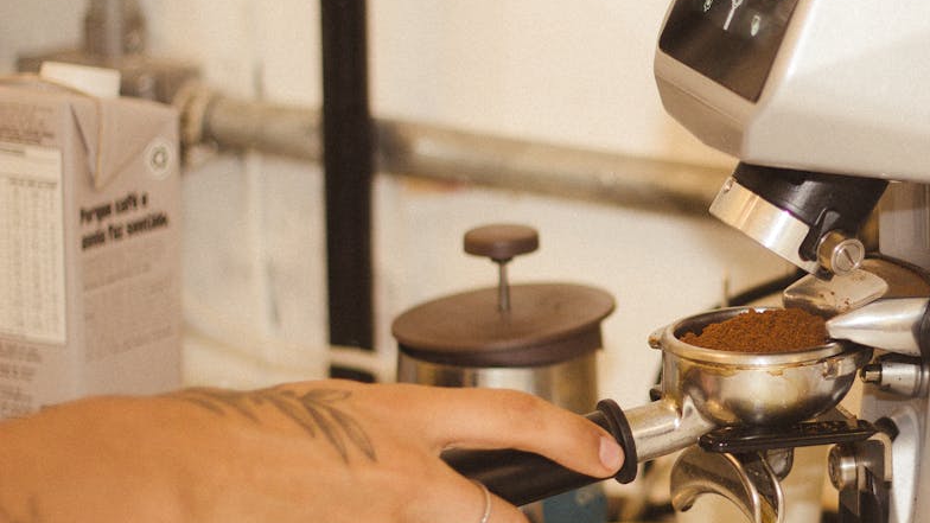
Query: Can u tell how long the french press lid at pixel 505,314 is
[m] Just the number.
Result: 0.097
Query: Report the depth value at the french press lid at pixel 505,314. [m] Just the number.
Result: 1.186
